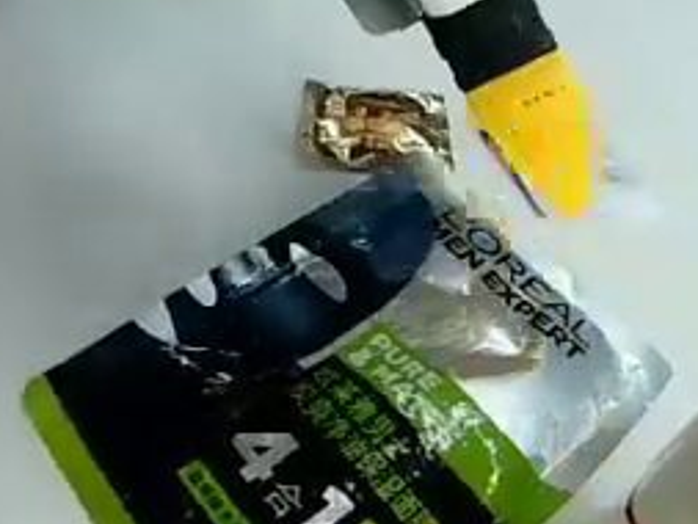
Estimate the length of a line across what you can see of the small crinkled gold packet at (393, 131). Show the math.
True span ~ 6.2 cm
Opposite edges: (304, 122), (452, 138)
Span in the image = sqrt((452 - 304)**2 + (138 - 122)**2) = 149 px
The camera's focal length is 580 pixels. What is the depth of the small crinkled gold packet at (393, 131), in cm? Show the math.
Distance from the camera = focal length * true span / span in the image = 580 * 6.2 / 149 = 24.1 cm
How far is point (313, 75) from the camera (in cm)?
25.8
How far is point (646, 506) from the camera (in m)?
0.10
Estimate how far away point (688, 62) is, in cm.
33.3
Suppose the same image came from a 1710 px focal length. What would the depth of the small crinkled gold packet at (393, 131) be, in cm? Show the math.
Distance from the camera = focal length * true span / span in the image = 1710 * 6.2 / 149 = 71.2 cm
